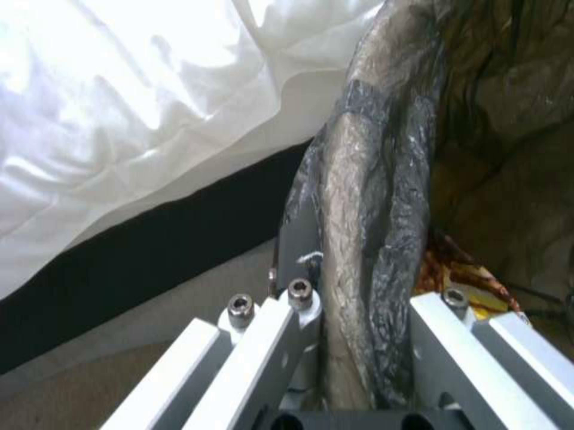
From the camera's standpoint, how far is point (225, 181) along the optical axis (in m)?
0.386

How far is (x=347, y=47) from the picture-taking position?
0.989ft

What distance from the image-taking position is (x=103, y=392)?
1.748 feet

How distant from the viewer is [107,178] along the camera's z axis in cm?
26.8

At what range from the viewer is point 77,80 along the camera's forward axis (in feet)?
0.746

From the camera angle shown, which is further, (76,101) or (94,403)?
(94,403)

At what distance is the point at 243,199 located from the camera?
0.417 metres

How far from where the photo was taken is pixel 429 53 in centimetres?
13.5

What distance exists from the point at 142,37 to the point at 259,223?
10.29 inches

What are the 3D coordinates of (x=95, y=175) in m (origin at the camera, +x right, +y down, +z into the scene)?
(-0.172, -0.029, 0.261)

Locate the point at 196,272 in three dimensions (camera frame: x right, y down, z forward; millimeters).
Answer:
(-143, 64, 464)

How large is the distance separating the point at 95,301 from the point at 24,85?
280 mm

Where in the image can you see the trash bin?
(371, 197)

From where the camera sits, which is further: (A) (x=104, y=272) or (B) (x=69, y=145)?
(A) (x=104, y=272)

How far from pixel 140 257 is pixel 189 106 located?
21.8 centimetres

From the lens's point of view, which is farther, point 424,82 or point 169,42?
point 169,42

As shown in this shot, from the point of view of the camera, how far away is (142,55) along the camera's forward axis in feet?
0.777

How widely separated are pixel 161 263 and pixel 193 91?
237 millimetres
